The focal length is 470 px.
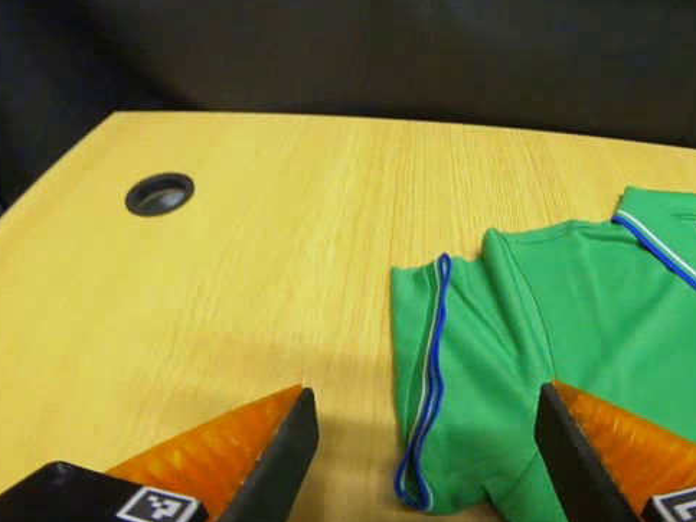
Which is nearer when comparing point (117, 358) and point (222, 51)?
point (117, 358)

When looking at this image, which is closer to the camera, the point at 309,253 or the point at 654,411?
the point at 654,411

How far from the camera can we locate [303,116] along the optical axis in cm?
39.9

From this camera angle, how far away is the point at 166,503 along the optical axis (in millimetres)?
78

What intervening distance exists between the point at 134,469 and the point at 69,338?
146mm

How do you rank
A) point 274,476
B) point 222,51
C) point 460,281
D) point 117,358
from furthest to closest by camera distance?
1. point 222,51
2. point 460,281
3. point 117,358
4. point 274,476

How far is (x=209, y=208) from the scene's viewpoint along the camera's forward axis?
294mm

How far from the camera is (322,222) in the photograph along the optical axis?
28.0 cm

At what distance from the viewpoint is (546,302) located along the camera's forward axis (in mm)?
227

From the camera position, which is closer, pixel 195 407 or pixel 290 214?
pixel 195 407

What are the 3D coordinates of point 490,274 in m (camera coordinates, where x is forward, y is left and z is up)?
(0.240, -0.076, -0.009)

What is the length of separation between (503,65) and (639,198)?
17.1cm

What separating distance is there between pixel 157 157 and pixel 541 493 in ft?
1.19

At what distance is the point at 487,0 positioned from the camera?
29.8 centimetres

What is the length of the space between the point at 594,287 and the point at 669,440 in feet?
0.50

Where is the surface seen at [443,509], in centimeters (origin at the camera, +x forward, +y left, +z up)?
(14.9, -3.0, -10.8)

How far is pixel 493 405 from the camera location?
0.18 metres

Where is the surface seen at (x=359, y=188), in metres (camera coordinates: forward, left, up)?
(0.309, -0.007, 0.056)

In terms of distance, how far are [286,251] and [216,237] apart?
0.05 m

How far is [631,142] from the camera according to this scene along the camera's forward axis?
359 mm

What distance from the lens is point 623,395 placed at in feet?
0.58

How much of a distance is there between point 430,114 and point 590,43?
6.32 inches

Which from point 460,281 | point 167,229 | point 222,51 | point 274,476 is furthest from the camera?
point 222,51
